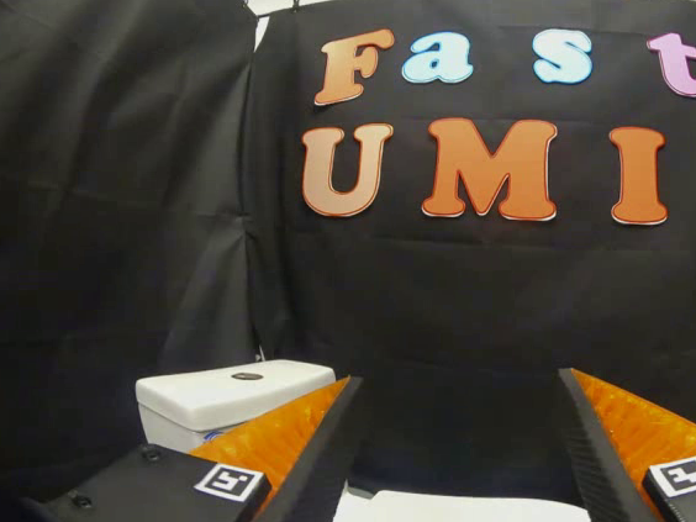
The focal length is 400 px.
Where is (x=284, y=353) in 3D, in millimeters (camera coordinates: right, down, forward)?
(-248, 386, 1450)

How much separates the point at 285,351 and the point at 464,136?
1.052 m

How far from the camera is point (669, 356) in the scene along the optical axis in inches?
33.63

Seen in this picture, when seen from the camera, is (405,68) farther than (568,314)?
Yes

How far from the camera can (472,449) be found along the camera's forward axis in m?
1.103

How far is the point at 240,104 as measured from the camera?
1.453 metres

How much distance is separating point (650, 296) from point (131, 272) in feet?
5.008

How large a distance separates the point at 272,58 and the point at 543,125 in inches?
44.13

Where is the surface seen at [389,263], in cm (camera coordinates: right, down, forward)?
(12.6, 0.9, 124.0)

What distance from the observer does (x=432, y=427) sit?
3.819 ft

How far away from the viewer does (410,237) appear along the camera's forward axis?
3.979 ft

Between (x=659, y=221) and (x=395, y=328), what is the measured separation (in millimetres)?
880

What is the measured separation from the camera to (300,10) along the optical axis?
149.7 centimetres

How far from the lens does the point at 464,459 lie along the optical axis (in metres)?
1.112

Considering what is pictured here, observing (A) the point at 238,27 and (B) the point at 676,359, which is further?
(A) the point at 238,27

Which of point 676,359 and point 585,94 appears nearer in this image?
point 676,359

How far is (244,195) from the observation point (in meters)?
1.455
